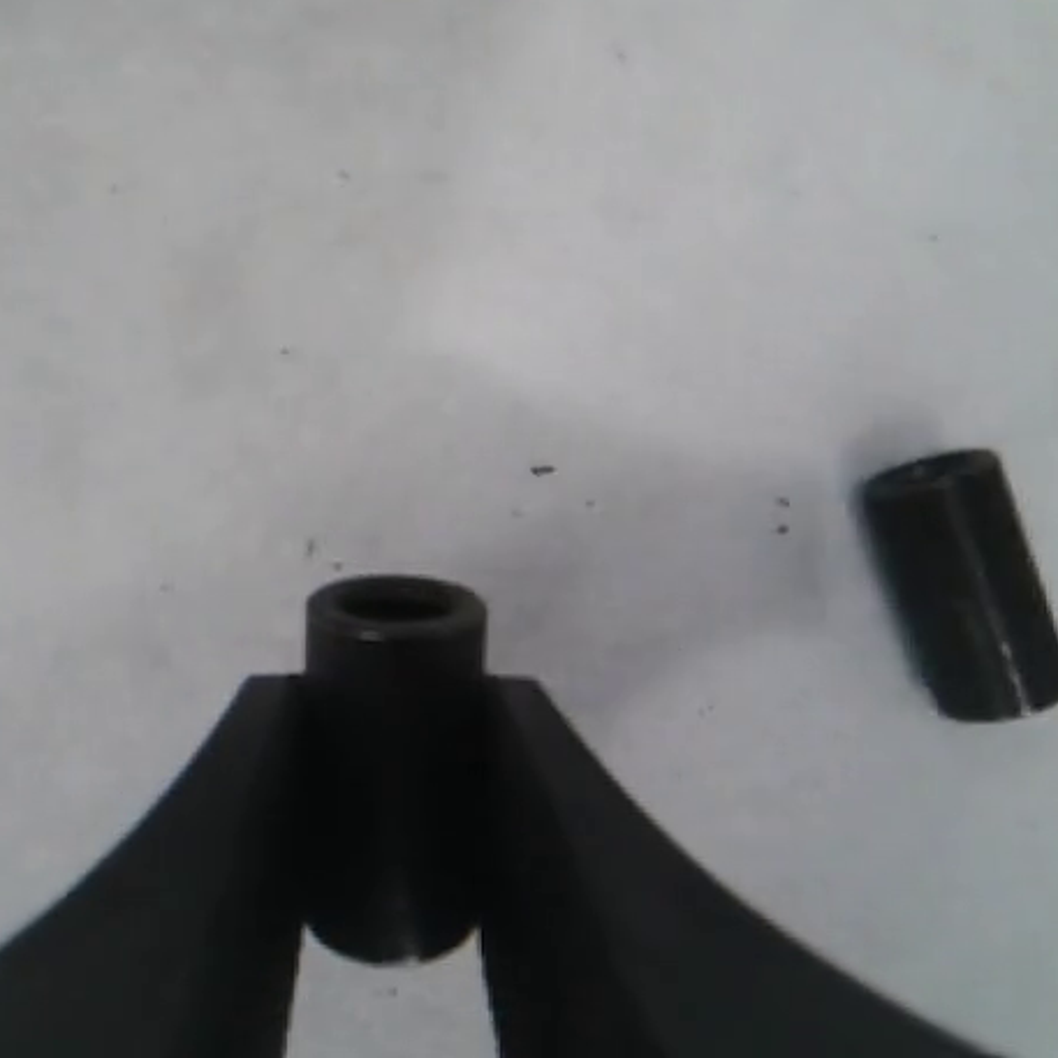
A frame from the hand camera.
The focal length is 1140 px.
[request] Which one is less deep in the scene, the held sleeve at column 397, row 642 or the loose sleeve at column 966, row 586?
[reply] The held sleeve.
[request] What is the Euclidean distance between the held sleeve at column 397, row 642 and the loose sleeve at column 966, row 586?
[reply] ~10 centimetres.
